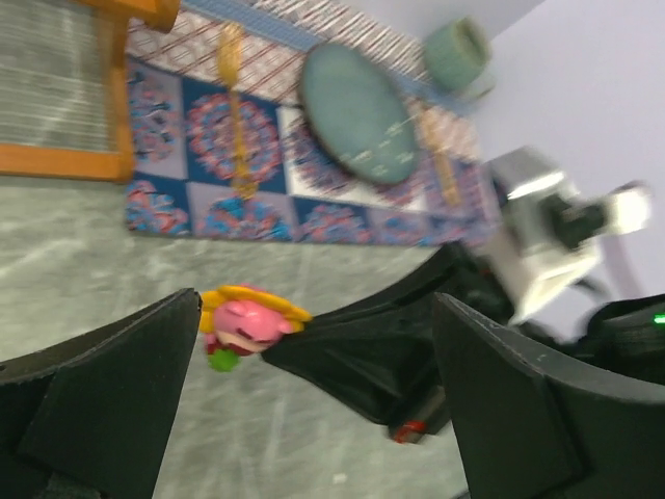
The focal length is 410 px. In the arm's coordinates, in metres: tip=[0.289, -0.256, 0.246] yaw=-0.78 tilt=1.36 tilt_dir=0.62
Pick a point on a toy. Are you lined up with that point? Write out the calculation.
Toy: at (245, 319)
Spot straight below the gripper: (233, 332)
Error right in the picture ≈ 0.001 m
Error up in the picture ≈ 0.004 m
Picture right, in the arm's axes = (cos(yaw), sin(yaw)) = (cos(-0.78), sin(-0.78)) = (0.711, -0.703)
Picture up, in the arm's axes = (-sin(yaw), cos(yaw)) = (0.703, 0.711)
Move = error right · picture right + error up · picture up = 0.001 · (0.711, -0.703) + 0.004 · (0.703, 0.711) = (0.004, 0.002) m
Goal = tip + move = (0.289, -0.256) + (0.004, 0.002) = (0.293, -0.254) m
Length of the move = √(0.004² + 0.002²) = 0.004 m
Lined up (within 0.02 m)? 0.004 < 0.02, so yes
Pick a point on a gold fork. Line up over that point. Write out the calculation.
Gold fork: at (230, 54)
Spot straight below the gripper: (233, 332)
Error right in the picture ≈ 0.023 m
Error up in the picture ≈ 0.345 m
Picture right, in the arm's axes = (cos(yaw), sin(yaw)) = (cos(-0.78), sin(-0.78)) = (0.711, -0.703)
Picture up, in the arm's axes = (-sin(yaw), cos(yaw)) = (0.703, 0.711)
Move = error right · picture right + error up · picture up = 0.023 · (0.711, -0.703) + 0.345 · (0.703, 0.711) = (0.259, 0.229) m
Goal = tip + move = (0.289, -0.256) + (0.259, 0.229) = (0.548, -0.027) m
Length of the move = √(0.259² + 0.229²) = 0.346 m
Already lined up (within 0.02 m)? 0.346 ≥ 0.02, so no
